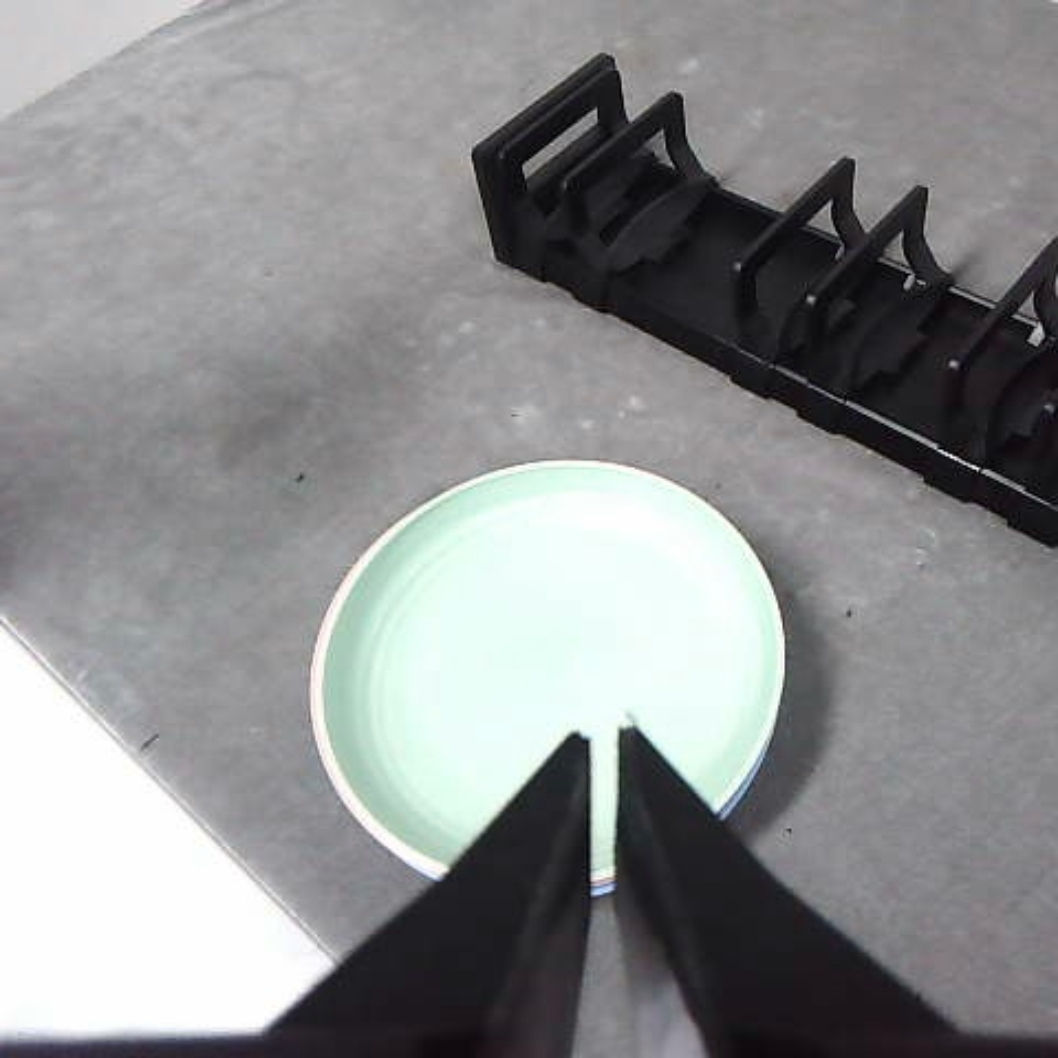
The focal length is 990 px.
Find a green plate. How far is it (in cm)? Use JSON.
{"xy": [554, 600], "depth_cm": 47.3}
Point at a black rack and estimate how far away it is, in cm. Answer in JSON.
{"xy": [702, 285], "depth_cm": 58.6}
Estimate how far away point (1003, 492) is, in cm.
47.4
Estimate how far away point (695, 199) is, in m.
0.61
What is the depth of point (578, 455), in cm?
53.6
